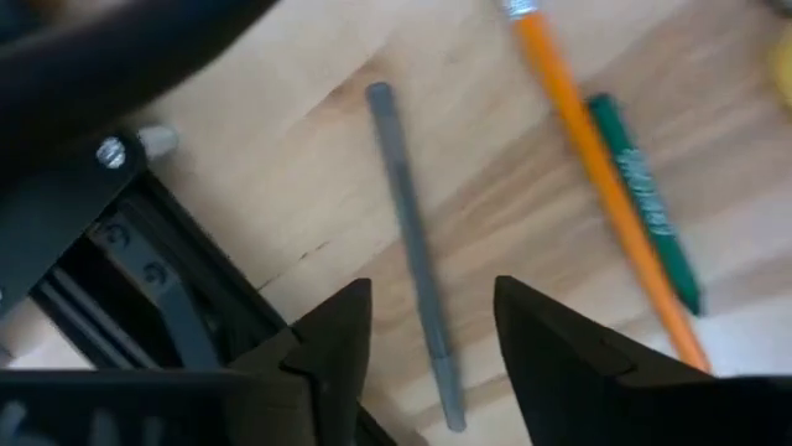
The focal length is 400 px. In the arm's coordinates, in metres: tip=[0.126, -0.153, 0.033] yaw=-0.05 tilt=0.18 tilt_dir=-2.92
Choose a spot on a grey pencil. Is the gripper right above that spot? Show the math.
Grey pencil: pixel (415, 249)
Going straight down, the gripper lands at: (447, 224)
Error right in the image ≈ -0.012 m
Error up in the image ≈ -0.012 m
Image right, in the arm's axes = (cos(yaw), sin(yaw)) = (cos(-0.05), sin(-0.05)) = (0.999, -0.050)
Image up, in the arm's axes = (-sin(yaw), cos(yaw)) = (0.050, 0.999)
Move = error right × image right + error up × image up = -0.012 × (0.999, -0.050) + (-0.012) × (0.050, 0.999) = (-0.013, -0.011) m
Goal = tip + move = (0.126, -0.153) + (-0.013, -0.011) = (0.113, -0.164) m
Distance to move = √((-0.013)² + (-0.011)²) = 0.017 m
Lined up (within 0.02 m)? 0.017 < 0.02, so yes
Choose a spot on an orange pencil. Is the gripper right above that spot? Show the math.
Orange pencil: pixel (582, 138)
Going straight down, the gripper lands at: (447, 224)
Error right in the image ≈ 0.043 m
Error up in the image ≈ 0.036 m
Image right, in the arm's axes = (cos(yaw), sin(yaw)) = (cos(-0.05), sin(-0.05)) = (0.999, -0.050)
Image up, in the arm's axes = (-sin(yaw), cos(yaw)) = (0.050, 0.999)
Move = error right × image right + error up × image up = 0.043 × (0.999, -0.050) + 0.036 × (0.050, 0.999) = (0.045, 0.034) m
Goal = tip + move = (0.126, -0.153) + (0.045, 0.034) = (0.171, -0.119) m
Distance to move = √(0.045² + 0.034²) = 0.056 m
Lined up (within 0.02 m)? 0.056 ≥ 0.02, so no
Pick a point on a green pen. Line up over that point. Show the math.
Green pen: pixel (644, 205)
Going straight down, the gripper lands at: (447, 224)
Error right in the image ≈ 0.067 m
Error up in the image ≈ 0.014 m
Image right, in the arm's axes = (cos(yaw), sin(yaw)) = (cos(-0.05), sin(-0.05)) = (0.999, -0.050)
Image up, in the arm's axes = (-sin(yaw), cos(yaw)) = (0.050, 0.999)
Move = error right × image right + error up × image up = 0.067 × (0.999, -0.050) + 0.014 × (0.050, 0.999) = (0.068, 0.011) m
Goal = tip + move = (0.126, -0.153) + (0.068, 0.011) = (0.194, -0.142) m
Distance to move = √(0.068² + 0.011²) = 0.069 m
Lined up before the move (within 0.02 m)? 0.069 ≥ 0.02, so no
